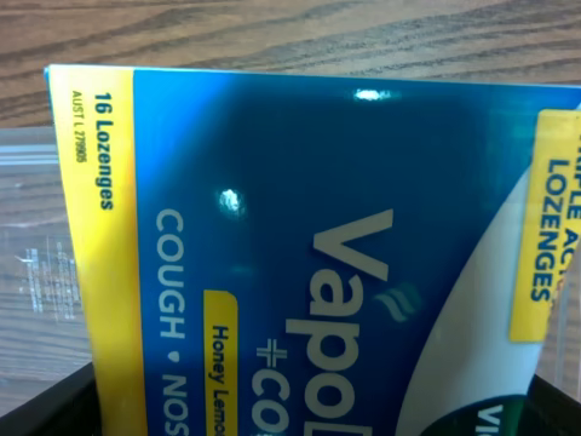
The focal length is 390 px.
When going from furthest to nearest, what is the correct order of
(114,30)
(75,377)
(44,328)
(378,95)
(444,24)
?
1. (44,328)
2. (114,30)
3. (444,24)
4. (75,377)
5. (378,95)

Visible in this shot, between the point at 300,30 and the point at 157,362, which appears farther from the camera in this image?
the point at 300,30

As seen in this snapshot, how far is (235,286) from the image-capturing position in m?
0.061

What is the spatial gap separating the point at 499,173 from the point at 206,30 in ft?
0.551

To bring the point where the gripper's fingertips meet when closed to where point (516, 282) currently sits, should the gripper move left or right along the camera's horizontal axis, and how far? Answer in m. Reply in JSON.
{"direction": "right", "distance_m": 0.031}

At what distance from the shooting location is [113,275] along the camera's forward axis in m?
0.063

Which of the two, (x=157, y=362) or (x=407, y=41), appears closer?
(x=157, y=362)

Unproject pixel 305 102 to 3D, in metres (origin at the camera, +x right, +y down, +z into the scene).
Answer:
(0.002, -0.016, 0.054)

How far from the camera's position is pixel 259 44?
181mm

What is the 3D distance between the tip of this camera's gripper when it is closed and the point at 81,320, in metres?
0.165

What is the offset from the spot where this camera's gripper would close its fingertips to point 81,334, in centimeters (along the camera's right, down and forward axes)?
(-11.5, 2.9, 11.9)

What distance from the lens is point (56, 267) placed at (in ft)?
0.690

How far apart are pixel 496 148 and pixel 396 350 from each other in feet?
0.109

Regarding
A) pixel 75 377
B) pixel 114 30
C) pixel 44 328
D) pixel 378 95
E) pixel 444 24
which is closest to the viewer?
pixel 378 95

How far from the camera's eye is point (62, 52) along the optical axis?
194mm

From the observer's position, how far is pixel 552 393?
0.063 m

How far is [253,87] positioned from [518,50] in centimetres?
16.3

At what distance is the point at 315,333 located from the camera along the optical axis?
0.061 meters

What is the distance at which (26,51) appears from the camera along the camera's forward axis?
0.197 m

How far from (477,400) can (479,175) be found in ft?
0.118

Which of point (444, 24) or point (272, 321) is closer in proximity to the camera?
point (272, 321)

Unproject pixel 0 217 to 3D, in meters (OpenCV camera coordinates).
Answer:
(-0.154, 0.000, 0.211)

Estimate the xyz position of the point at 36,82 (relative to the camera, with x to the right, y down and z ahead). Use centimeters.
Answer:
(-12.7, -6.8, 19.8)

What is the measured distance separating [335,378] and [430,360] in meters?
0.015

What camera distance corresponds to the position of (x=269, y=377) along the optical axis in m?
0.063

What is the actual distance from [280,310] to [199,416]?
0.024 m

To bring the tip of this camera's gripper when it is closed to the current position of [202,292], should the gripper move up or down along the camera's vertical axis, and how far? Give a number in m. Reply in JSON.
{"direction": "up", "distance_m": 0.023}
